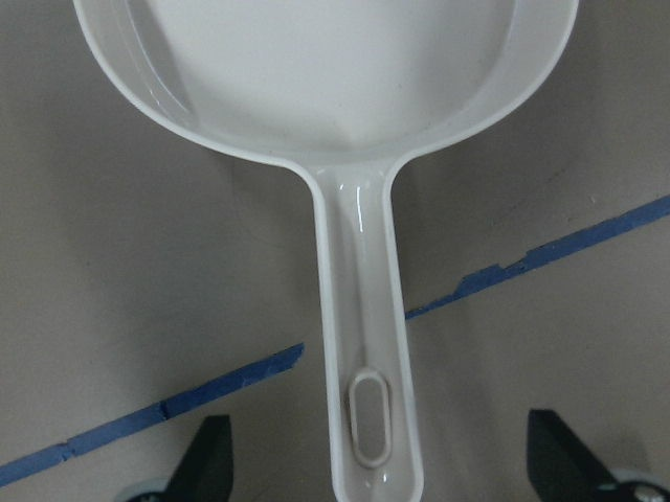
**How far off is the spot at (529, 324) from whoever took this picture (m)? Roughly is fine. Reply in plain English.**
The spot at (529, 324) sits 0.26m from the camera.

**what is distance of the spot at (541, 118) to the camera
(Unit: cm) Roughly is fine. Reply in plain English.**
The distance between the lens and the spot at (541, 118) is 26cm.

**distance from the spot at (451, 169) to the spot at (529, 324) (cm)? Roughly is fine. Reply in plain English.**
The distance from the spot at (451, 169) to the spot at (529, 324) is 9cm.

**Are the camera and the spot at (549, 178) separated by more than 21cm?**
Yes.

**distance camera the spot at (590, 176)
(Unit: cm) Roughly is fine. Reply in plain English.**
Looking through the camera, the spot at (590, 176) is about 26cm away.

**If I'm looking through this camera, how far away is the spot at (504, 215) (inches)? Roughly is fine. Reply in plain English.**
Looking through the camera, the spot at (504, 215) is about 10in away.

